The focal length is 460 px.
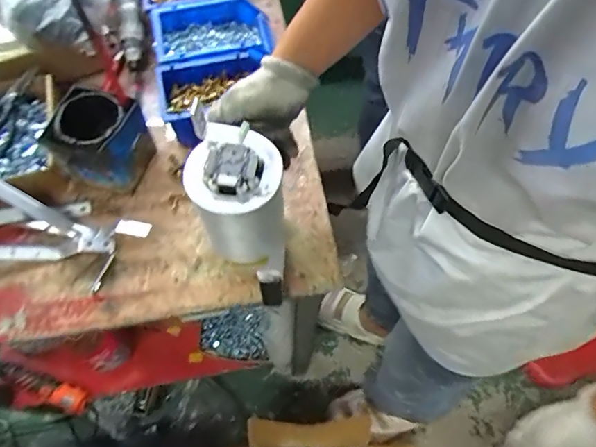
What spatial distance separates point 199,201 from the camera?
1.474ft

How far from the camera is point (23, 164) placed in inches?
25.05

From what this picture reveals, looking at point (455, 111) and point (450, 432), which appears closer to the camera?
point (455, 111)

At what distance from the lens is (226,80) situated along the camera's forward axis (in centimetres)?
66.5

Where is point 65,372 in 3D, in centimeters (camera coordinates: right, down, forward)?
(-50.4, 32.3, 96.6)

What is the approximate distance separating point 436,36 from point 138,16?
1.972 feet

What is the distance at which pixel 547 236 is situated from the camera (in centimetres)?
38.6

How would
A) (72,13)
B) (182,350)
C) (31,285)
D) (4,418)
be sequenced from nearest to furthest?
(31,285), (72,13), (182,350), (4,418)

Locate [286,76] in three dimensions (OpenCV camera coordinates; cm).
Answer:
(-1.2, -16.0, 49.7)

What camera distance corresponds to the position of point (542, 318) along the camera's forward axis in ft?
1.54

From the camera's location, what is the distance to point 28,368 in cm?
95.6

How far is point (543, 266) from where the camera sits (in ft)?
1.41

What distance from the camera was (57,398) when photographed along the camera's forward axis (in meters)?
0.93

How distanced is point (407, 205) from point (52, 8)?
22.98 inches

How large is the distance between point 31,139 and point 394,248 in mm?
531

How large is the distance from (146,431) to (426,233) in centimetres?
97.7

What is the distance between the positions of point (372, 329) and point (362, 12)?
0.90 metres

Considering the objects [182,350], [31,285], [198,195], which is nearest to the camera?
[198,195]

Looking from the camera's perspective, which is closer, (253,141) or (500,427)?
(253,141)

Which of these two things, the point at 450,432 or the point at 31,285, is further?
the point at 450,432

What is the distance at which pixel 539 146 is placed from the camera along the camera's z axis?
27.5 centimetres

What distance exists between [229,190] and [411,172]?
18.4cm

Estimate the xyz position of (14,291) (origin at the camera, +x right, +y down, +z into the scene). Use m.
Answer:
(-0.366, 0.088, 0.575)
